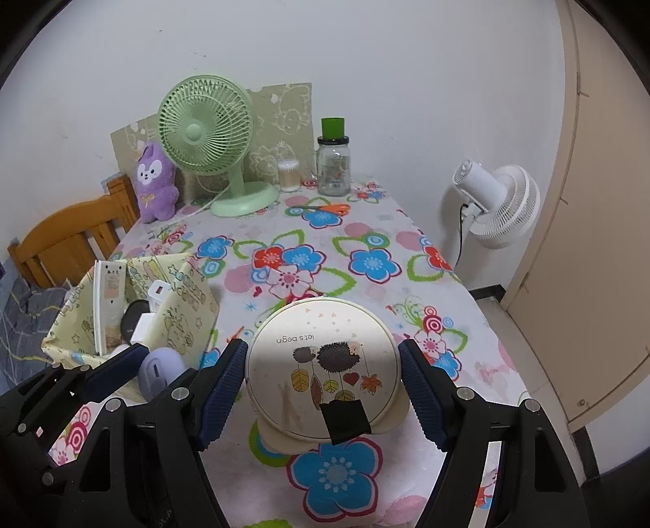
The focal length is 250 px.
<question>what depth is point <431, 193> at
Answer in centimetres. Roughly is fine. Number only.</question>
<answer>76</answer>
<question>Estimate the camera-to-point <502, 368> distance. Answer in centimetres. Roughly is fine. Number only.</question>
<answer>23</answer>
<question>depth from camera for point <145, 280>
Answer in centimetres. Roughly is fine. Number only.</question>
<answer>27</answer>
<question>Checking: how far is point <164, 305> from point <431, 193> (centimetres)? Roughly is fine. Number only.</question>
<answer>82</answer>
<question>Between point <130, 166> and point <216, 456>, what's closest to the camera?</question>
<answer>point <216, 456></answer>
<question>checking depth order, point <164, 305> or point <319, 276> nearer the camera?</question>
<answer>point <164, 305></answer>
